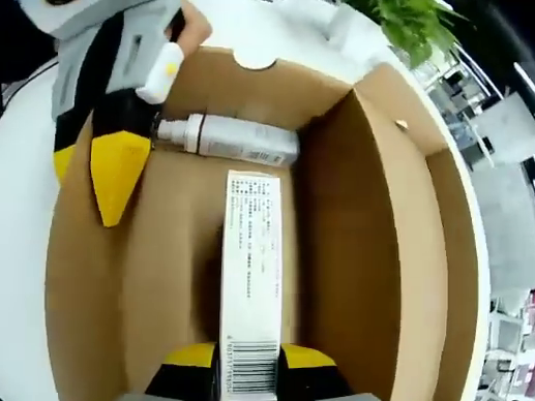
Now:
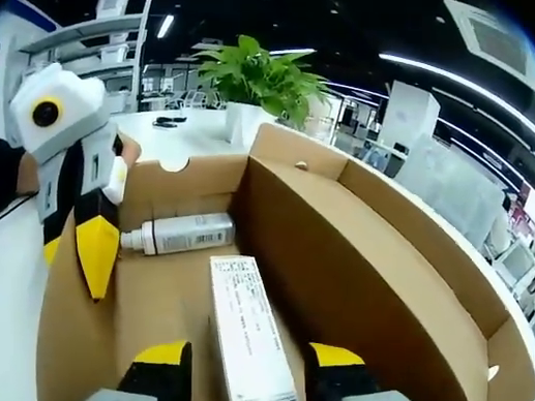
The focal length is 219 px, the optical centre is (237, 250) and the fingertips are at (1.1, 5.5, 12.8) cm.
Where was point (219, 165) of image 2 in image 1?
[311, 84]
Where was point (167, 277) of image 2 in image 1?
[200, 186]
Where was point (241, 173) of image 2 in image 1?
[334, 101]
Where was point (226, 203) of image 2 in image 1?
[301, 123]
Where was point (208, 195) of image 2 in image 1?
[283, 109]
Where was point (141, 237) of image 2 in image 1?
[184, 130]
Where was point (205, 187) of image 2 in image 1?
[283, 99]
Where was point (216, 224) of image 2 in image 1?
[279, 145]
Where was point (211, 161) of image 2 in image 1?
[303, 76]
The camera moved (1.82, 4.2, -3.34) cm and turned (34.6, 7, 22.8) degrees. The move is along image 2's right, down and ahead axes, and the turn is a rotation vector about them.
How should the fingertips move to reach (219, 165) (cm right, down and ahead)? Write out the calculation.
Same point in image 1: (311, 84)
Lens distortion: too large to triangulate
Depth: about 20.0 cm
Right of the camera: about -1.8 cm
Down from the camera: about -8.2 cm
From the fingertips = (right, down, depth) - fingertips = (-1.8, -8.2, 20.0) - (1.1, 5.5, 12.8) = (-2.9, -13.7, 7.2) cm
Between the fingers? no
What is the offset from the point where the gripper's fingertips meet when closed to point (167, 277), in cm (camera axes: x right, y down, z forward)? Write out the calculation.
Same point in image 1: (200, 186)
Lens distortion: small
Without the rotation = (200, 186) rotated by (-34.6, -7, -22.8) degrees = (174, 346)
Parallax in y = 346 - 277 = 69 px
Pixels from centre = 346 - 250 = 96 px
Depth = (focal length * move down - pixels from centre * move ahead) / parallax = (219 * 4.2 - 96 * (-3.34)) / 69 = (919.8 - (-320.64)) / 69 = 1240.44 / 69 = 18.0 cm
Right of the camera: about -6.1 cm
Down from the camera: about 2.4 cm
From the fingertips = (right, down, depth) - fingertips = (-6.1, 2.4, 18.0) - (1.1, 5.5, 12.8) = (-7.2, -3.1, 5.2) cm
Between the fingers? no
